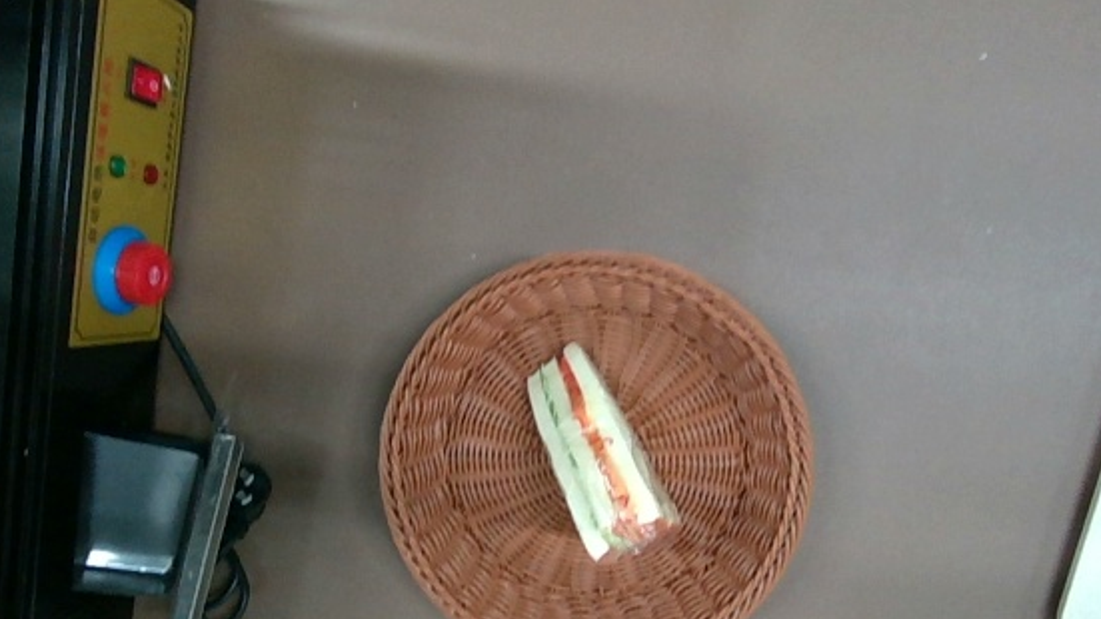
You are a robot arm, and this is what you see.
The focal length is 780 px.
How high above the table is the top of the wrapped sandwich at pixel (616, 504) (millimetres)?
133

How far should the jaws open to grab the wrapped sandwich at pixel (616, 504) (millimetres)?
54

